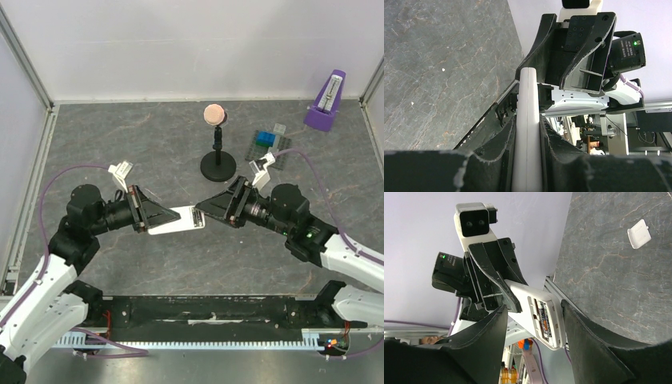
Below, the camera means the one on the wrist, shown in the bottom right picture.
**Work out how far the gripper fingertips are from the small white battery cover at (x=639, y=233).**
About 30.0 centimetres straight-line.

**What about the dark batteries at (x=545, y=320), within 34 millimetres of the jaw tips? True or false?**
True

